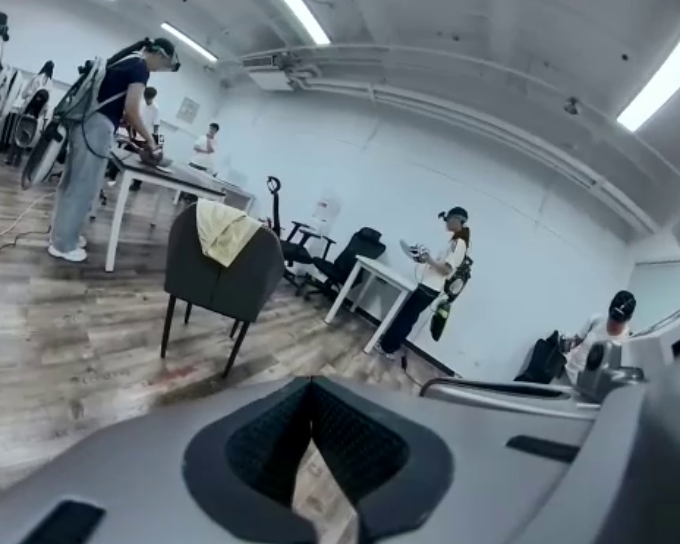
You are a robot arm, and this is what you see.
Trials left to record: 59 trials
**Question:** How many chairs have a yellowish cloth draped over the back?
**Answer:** One

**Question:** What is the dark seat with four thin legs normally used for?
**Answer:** It is used for sitting on.

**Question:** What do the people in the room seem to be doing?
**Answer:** Handling items at tables

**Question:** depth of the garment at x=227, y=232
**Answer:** about 0.57 metres

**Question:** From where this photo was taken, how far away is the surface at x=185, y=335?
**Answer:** about 1.02 metres

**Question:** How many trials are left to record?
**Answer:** 59 trials

